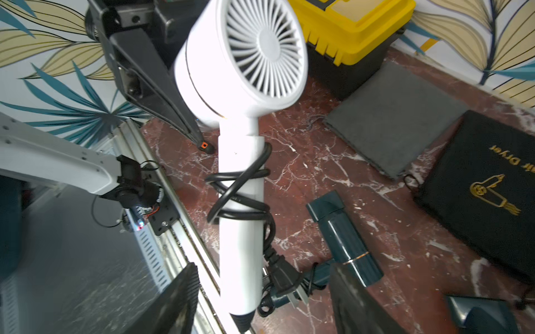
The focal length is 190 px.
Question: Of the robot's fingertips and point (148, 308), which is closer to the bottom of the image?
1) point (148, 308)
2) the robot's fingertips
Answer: 1) point (148, 308)

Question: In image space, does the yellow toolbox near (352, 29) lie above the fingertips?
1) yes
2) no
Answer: 1) yes

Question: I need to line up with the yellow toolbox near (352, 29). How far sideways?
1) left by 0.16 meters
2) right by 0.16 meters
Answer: 2) right by 0.16 meters

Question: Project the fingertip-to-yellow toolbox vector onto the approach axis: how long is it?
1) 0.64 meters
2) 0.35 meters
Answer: 2) 0.35 meters

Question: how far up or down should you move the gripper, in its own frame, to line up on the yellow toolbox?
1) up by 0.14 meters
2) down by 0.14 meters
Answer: 1) up by 0.14 meters

